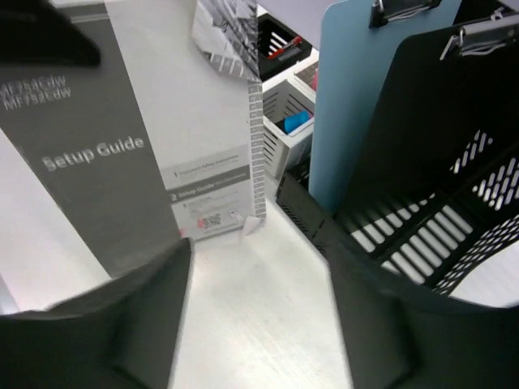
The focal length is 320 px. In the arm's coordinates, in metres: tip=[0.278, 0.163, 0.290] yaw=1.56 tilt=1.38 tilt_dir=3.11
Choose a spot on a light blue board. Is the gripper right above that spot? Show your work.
Light blue board: pixel (358, 52)
Spot straight below the gripper: (234, 334)
Offset right in the picture ≈ 0.103 m
Offset up in the picture ≈ 0.224 m
Picture right, in the arm's axes = (cos(yaw), sin(yaw)) = (cos(1.56), sin(1.56)) = (0.011, 1.000)
Picture up, in the arm's axes = (-sin(yaw), cos(yaw)) = (-1.000, 0.011)
Move = offset right × picture right + offset up × picture up = 0.103 × (0.011, 1.000) + 0.224 × (-1.000, 0.011) = (-0.223, 0.105) m
Goal = tip + move = (0.278, 0.163) + (-0.223, 0.105) = (0.055, 0.268) m
Distance to move = √((-0.223)² + 0.105²) = 0.246 m
Lined up (within 0.02 m)? 0.246 ≥ 0.02, so no
